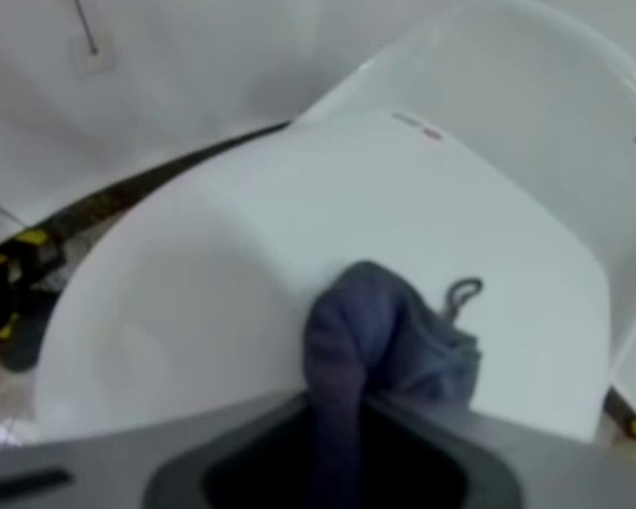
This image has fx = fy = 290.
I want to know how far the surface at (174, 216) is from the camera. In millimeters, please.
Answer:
190 mm
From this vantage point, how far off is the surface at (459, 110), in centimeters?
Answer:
28.6 cm
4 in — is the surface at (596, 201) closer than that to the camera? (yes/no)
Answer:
no
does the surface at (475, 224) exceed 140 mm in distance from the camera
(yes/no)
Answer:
yes
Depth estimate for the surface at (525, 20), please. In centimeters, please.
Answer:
21.9 cm
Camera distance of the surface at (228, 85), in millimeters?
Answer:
680 mm
